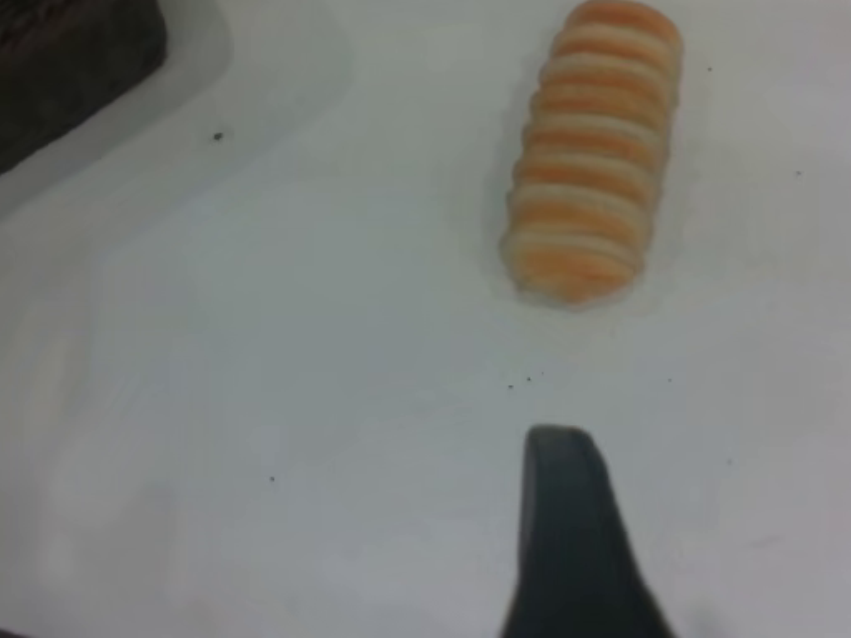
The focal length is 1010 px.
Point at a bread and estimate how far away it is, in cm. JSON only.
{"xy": [594, 148], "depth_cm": 43.7}
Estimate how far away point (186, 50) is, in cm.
53.7
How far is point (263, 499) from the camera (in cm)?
44.2
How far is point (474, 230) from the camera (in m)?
0.478
